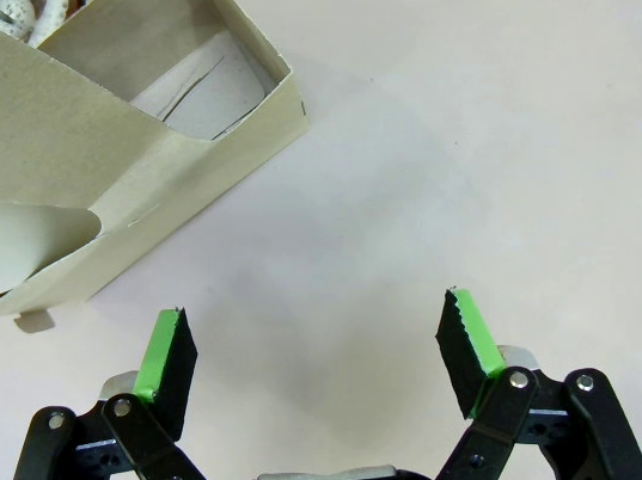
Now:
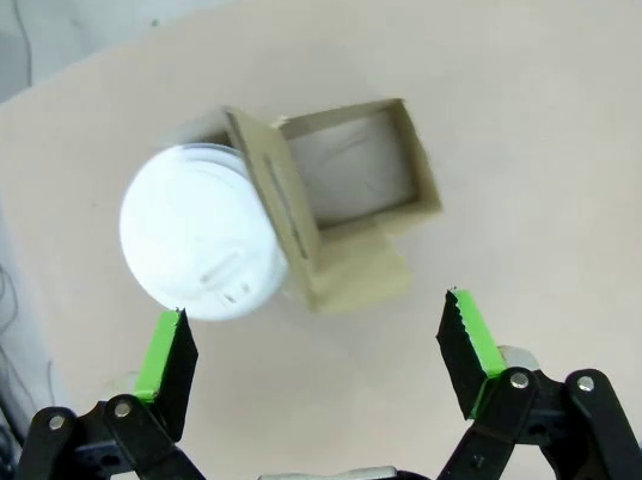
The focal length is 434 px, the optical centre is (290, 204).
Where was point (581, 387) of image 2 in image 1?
on the gripper
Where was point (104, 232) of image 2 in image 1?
out of view
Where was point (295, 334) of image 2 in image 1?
[209, 386]
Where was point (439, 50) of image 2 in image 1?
out of view
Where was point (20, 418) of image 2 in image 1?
out of view
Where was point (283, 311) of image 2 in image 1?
hidden
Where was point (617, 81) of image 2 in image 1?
out of view
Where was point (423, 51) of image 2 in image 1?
out of view
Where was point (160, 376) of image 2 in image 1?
on the gripper
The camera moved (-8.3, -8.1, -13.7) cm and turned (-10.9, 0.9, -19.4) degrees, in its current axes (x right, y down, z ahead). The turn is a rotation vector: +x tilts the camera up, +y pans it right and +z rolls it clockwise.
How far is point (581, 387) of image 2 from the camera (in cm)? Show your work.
Same point in image 1: it moves with the camera, so can't triangulate
Depth ≈ 7.9 cm
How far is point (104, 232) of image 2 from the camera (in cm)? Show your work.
Same point in image 1: out of view, so can't triangulate
Depth ≈ 40.7 cm
